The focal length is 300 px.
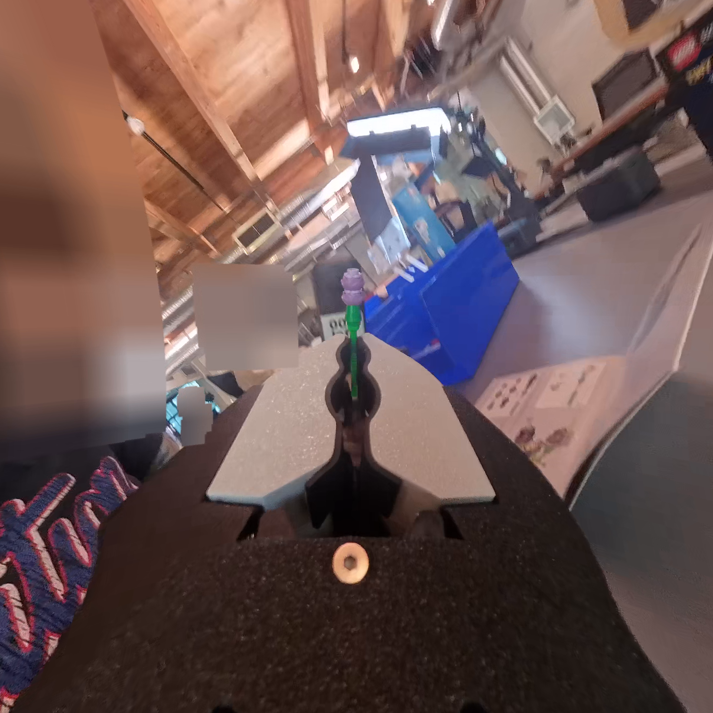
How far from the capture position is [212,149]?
3.575m

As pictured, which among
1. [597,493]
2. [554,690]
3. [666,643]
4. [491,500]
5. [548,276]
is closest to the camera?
[554,690]

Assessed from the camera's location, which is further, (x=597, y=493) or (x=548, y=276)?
(x=548, y=276)

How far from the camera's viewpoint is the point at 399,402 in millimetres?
89

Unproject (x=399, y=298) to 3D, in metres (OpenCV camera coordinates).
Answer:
(0.086, -0.117, 0.597)

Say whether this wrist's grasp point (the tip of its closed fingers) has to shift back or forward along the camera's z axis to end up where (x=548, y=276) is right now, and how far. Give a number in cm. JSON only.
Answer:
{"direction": "forward", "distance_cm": 25.7}

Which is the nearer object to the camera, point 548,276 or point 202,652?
point 202,652

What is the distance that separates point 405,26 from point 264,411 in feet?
17.088

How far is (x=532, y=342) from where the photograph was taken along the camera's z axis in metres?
0.282

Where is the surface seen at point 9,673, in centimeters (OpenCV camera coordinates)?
(-17.0, 15.6, 14.7)

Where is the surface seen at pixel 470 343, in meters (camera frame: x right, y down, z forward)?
(0.120, -0.014, 0.316)

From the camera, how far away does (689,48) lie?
212 mm

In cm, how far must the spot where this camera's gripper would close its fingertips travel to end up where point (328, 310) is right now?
13.6

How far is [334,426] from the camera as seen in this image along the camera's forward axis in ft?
0.268

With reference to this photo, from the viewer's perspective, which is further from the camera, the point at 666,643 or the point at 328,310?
the point at 328,310

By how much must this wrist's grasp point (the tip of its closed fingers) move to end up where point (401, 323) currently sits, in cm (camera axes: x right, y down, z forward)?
(8.8, -5.4, 42.1)

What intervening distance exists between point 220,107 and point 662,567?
4391mm

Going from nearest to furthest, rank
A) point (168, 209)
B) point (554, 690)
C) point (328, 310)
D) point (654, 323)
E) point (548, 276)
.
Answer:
point (554, 690), point (654, 323), point (328, 310), point (548, 276), point (168, 209)

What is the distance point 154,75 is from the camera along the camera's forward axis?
8.295 feet

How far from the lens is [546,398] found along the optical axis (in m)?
0.196

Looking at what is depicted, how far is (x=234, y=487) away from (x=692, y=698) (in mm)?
125

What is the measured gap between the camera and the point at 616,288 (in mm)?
258

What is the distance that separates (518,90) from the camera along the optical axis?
4636 mm

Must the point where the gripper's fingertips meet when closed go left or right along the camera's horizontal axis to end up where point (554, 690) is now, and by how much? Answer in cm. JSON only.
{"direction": "right", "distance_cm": 2.7}

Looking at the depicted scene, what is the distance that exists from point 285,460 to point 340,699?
0.042m

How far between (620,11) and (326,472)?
53.1 cm

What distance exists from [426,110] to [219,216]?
14.704ft
